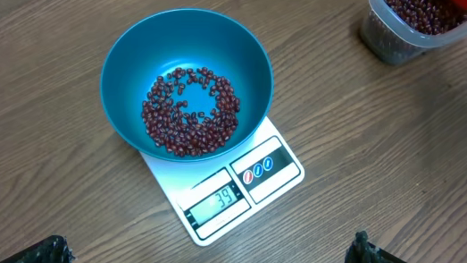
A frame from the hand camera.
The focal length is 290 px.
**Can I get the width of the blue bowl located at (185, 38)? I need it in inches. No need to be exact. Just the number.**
7

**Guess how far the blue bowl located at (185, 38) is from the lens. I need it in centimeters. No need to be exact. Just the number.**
33

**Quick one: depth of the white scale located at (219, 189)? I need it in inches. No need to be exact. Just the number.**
13

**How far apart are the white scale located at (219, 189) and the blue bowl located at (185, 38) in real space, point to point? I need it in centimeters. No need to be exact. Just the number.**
18

